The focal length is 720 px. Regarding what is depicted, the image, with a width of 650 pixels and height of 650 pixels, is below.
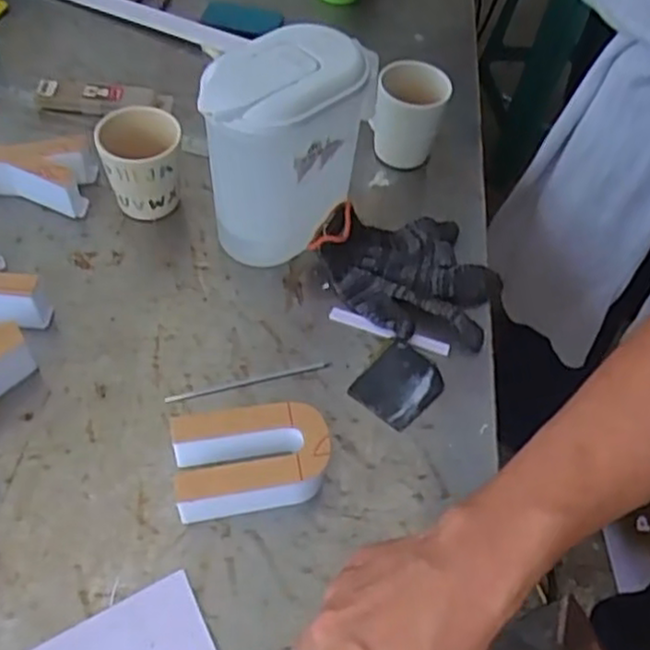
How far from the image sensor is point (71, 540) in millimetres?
527

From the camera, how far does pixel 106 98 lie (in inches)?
31.18

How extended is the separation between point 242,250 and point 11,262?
213 mm

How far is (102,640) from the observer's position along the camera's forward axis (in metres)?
0.485

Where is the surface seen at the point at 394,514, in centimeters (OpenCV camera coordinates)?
(5.2, 14.1, 54.8)

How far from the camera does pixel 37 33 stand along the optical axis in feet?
2.905

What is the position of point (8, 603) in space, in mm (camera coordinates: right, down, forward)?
(-209, 183, 501)

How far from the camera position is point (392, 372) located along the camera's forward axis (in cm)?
61.1

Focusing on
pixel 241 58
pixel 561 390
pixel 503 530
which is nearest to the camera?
pixel 503 530

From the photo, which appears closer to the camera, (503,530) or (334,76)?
(503,530)

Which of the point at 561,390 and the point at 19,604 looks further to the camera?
the point at 561,390

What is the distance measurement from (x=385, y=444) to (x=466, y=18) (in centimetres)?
65.3

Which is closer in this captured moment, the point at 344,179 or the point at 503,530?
the point at 503,530

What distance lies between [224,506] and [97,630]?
0.111 metres

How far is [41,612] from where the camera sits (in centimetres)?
49.9

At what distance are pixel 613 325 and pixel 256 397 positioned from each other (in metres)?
0.478

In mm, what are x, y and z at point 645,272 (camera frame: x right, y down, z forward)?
(353, -58, 775)

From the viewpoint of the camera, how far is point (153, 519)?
1.770ft

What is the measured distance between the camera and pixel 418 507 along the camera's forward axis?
1.811 feet

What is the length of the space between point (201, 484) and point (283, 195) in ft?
0.803

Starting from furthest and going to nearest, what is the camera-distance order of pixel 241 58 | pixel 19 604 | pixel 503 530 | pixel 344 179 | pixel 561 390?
pixel 561 390
pixel 344 179
pixel 241 58
pixel 19 604
pixel 503 530

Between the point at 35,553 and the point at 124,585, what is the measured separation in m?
0.067

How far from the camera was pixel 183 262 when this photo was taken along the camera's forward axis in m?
0.677
